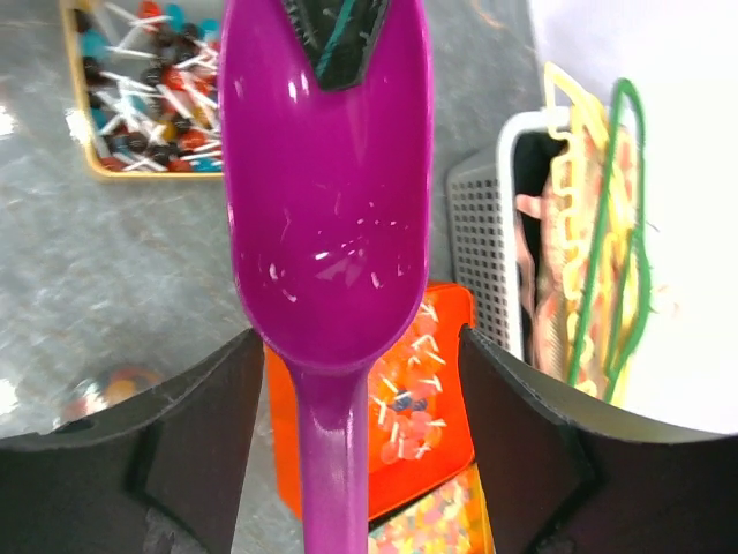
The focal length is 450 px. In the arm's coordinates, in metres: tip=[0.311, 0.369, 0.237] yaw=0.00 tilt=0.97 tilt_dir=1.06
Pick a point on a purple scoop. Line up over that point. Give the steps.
Purple scoop: at (329, 167)
Spot straight below the gripper: (361, 341)
Error right in the picture ~ -0.013 m
Error up in the picture ~ 0.055 m
Picture right, in the arm's axes = (cos(yaw), sin(yaw)) = (cos(0.00), sin(0.00)) = (1.000, 0.000)
Picture up, in the arm's axes = (-sin(yaw), cos(yaw)) = (0.000, 1.000)
Move = error right * picture right + error up * picture up = -0.013 * (1.000, 0.000) + 0.055 * (0.000, 1.000) = (-0.013, 0.055) m
Target = tip + move = (0.311, 0.369) + (-0.013, 0.055) = (0.298, 0.424) m
Distance to move = sqrt((-0.013)**2 + 0.055**2) = 0.057 m
Lined up before moving (within 0.02 m)? 0.057 >= 0.02, so no
